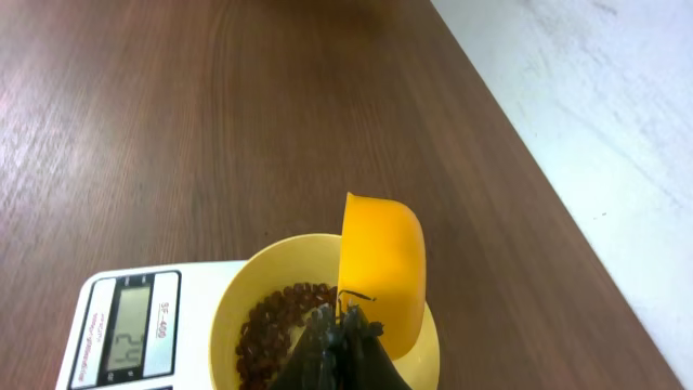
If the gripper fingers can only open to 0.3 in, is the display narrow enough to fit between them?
No.

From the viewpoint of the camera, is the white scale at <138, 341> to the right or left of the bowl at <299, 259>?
left

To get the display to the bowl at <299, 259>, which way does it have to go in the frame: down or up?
up

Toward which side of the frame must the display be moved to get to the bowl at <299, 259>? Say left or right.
right

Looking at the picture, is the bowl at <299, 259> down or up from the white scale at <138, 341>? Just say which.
up

